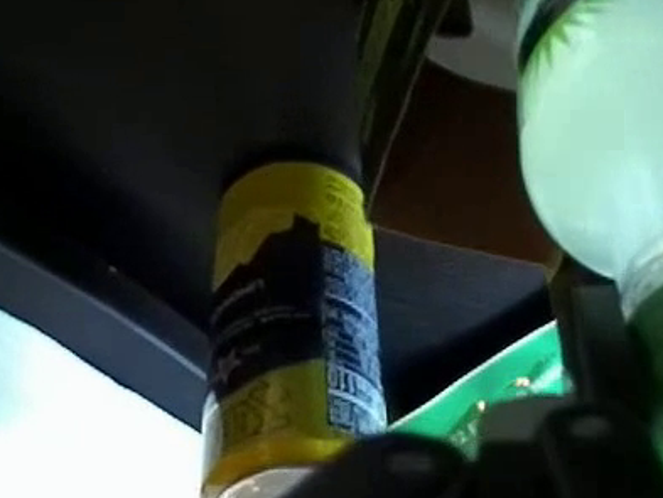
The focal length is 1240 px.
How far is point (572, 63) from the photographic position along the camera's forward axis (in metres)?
0.202

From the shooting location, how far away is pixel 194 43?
1.426ft

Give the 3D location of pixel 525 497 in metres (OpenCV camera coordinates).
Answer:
(0.019, 0.024, 0.120)

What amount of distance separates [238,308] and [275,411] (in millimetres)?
48

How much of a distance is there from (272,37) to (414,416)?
189 millimetres

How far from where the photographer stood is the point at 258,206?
17.15 inches

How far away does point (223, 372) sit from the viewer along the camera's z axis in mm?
390

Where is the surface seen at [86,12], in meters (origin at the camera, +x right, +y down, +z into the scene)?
(-0.080, -0.079, 0.426)

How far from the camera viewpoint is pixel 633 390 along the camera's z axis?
0.142m

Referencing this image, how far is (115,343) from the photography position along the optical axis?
48.5 cm

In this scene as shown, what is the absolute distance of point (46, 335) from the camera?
479 millimetres

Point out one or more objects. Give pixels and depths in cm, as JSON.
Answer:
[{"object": "bottle", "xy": [650, 85], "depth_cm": 19.1}]

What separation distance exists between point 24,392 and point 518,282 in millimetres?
198

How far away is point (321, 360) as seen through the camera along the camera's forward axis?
1.260 ft
